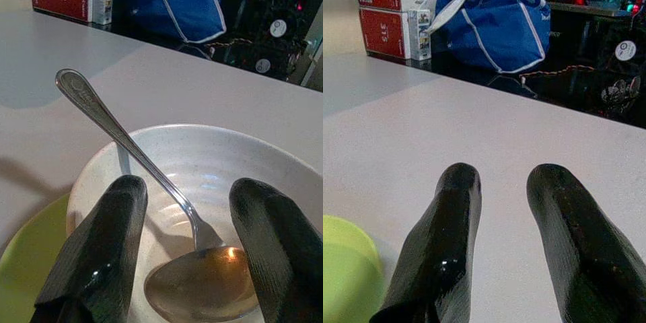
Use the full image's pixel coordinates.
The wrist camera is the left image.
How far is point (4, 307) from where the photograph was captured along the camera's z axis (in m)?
0.136

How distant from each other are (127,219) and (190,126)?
0.136 m

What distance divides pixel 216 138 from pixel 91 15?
0.644 metres

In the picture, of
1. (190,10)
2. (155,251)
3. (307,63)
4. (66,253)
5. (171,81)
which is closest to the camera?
(66,253)

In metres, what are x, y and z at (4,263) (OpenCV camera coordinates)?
(-0.086, 0.057, 0.154)

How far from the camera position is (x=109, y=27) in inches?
28.50

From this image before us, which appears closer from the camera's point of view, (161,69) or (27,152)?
(27,152)

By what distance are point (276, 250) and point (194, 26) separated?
74.8 centimetres

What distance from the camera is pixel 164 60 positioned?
54.8 centimetres

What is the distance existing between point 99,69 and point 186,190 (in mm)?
327

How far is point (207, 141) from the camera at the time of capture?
203 millimetres

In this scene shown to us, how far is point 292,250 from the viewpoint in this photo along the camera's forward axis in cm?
6.1

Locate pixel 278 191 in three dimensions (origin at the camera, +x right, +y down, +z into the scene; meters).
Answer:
(0.035, 0.009, 0.082)

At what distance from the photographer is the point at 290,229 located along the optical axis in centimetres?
6.5

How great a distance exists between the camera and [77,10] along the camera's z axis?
27.38 inches

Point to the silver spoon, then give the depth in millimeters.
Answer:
[128, 145], 160 millimeters

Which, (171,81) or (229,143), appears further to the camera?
(171,81)

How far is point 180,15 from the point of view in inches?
27.59
